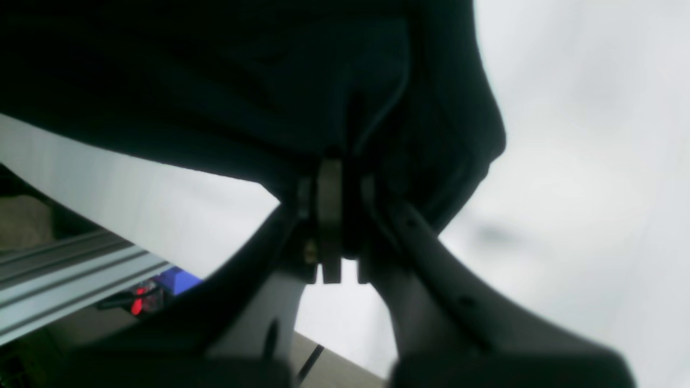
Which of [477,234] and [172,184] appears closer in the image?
[477,234]

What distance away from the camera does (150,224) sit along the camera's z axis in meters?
0.261

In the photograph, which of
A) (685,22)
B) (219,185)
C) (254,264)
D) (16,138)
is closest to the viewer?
(254,264)

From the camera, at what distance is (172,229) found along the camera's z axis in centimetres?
25.2

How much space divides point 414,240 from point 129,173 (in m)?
0.279

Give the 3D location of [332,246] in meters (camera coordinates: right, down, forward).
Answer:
(-0.005, 0.018, 0.101)

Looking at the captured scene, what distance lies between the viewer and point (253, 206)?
8.56 inches

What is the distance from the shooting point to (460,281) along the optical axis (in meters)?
0.062

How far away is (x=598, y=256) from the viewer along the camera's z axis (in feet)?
0.485

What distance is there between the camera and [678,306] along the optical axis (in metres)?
0.140

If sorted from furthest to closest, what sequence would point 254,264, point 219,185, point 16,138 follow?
1. point 16,138
2. point 219,185
3. point 254,264

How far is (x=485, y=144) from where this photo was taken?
0.478 ft

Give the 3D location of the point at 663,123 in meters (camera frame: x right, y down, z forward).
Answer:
(0.143, -0.032, 0.130)

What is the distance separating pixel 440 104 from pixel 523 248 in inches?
3.53

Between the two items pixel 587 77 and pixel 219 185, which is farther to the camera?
pixel 219 185

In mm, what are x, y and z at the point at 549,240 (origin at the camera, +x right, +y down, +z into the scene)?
(107, 24, 154)

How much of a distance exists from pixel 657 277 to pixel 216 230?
271 mm

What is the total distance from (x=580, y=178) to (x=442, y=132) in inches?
2.84

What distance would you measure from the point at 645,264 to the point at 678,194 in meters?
0.036

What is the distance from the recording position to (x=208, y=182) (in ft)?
0.748

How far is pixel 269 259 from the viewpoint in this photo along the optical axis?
70mm

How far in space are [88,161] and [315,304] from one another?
0.255 m
